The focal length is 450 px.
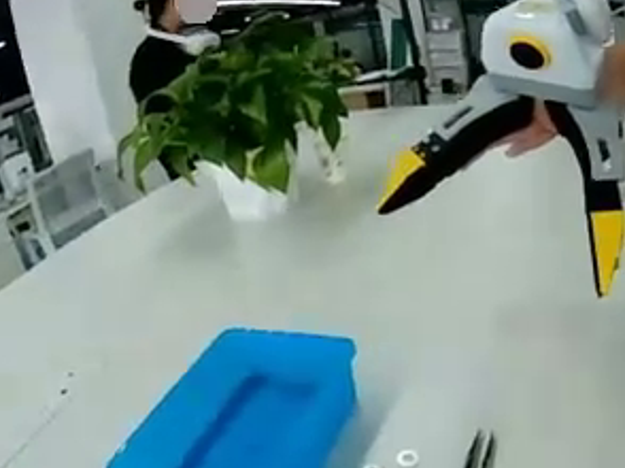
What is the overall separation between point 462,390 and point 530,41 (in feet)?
0.828

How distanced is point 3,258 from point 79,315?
2.110 meters

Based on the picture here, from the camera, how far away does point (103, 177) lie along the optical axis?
2621 millimetres

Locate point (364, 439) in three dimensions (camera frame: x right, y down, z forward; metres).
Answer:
(0.037, 0.144, 0.291)

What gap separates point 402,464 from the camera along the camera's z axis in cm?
26.2

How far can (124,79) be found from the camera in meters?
2.974

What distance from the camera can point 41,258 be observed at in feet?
7.876

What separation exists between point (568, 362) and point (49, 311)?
736mm

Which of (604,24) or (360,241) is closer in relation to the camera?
(604,24)

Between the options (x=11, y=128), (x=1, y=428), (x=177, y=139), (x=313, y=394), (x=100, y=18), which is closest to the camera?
(x=313, y=394)

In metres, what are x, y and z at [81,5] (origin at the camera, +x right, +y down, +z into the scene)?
(-1.601, -1.728, 2.601)

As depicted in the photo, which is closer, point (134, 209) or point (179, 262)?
point (179, 262)

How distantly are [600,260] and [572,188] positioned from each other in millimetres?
539

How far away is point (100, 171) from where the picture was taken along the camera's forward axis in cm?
269.2

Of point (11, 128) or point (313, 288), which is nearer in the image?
point (313, 288)

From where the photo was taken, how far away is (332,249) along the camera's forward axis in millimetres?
598

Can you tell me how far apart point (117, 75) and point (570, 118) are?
329.1cm

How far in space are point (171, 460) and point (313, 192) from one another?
0.638 metres

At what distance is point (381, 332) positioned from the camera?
404mm

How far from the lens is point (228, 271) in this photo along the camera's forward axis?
614 mm

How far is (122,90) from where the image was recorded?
9.739 ft

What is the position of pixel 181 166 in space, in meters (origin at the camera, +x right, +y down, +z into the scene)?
(-0.216, -0.119, 0.729)

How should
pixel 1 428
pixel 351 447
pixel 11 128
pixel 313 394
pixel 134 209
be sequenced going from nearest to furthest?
pixel 351 447
pixel 313 394
pixel 1 428
pixel 134 209
pixel 11 128
